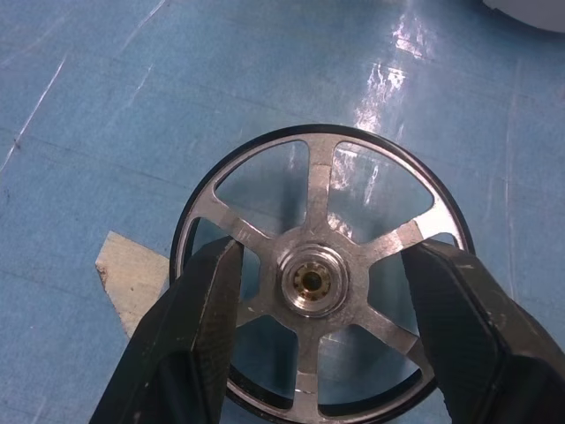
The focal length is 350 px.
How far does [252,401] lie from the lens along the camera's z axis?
9.5cm

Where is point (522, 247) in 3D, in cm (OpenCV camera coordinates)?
(8.8, 1.1, 12.7)

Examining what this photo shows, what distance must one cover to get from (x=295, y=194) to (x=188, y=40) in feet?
0.259

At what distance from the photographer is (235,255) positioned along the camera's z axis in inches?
3.68

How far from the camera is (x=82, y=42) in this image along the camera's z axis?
0.460 ft

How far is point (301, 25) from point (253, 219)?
0.278ft

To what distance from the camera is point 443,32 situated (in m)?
0.144

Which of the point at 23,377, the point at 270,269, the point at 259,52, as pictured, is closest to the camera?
the point at 270,269

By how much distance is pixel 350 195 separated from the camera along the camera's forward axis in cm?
12.7

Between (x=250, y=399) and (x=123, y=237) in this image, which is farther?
(x=123, y=237)

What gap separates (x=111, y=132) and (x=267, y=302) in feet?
0.301

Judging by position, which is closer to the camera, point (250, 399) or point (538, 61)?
point (250, 399)

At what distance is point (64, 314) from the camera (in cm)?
11.9

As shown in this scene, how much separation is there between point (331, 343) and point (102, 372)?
7.7 centimetres

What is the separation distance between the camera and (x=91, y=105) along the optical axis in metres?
0.134

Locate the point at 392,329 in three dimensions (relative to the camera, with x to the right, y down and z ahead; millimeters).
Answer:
(29, 30, 92)

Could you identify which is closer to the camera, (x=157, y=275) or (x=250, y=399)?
(x=250, y=399)

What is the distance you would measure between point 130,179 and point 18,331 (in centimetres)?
6.4

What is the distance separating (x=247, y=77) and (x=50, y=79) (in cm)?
7.9

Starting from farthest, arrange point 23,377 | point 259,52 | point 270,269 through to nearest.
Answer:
1. point 259,52
2. point 23,377
3. point 270,269

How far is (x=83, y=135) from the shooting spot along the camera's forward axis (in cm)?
13.2

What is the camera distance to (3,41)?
140 mm

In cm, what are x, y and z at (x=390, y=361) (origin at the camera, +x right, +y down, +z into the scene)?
(3.5, 4.7, 11.3)
